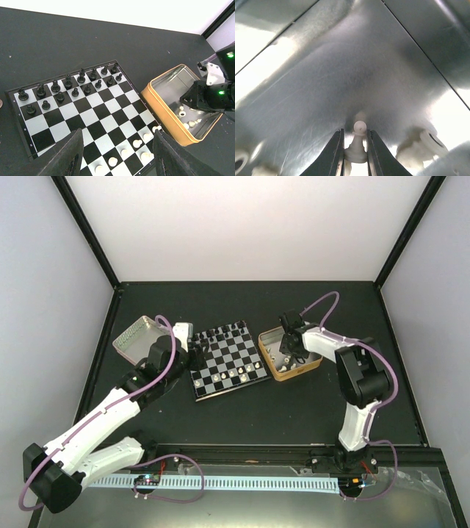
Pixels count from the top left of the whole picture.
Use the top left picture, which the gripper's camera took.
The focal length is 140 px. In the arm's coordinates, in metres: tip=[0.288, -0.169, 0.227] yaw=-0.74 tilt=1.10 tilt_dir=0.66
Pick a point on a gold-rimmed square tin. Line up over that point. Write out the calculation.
Gold-rimmed square tin: at (163, 122)
Where the gripper would land: (82, 170)
Offset right in the picture ≈ 0.186 m
Offset up in the picture ≈ 0.116 m
Picture right, in the arm's axes = (cos(yaw), sin(yaw)) = (cos(-0.74), sin(-0.74)) = (0.738, -0.674)
Picture up, in the arm's axes = (-sin(yaw), cos(yaw)) = (0.674, 0.738)
Move = offset right × picture right + offset up × picture up = 0.186 × (0.738, -0.674) + 0.116 × (0.674, 0.738) = (0.215, -0.040) m
Target = tip + move = (0.288, -0.169) + (0.215, -0.040) = (0.503, -0.209) m
Distance to move = √(0.215² + (-0.040)²) = 0.219 m
Already lined up (within 0.02 m)? 0.219 ≥ 0.02, so no
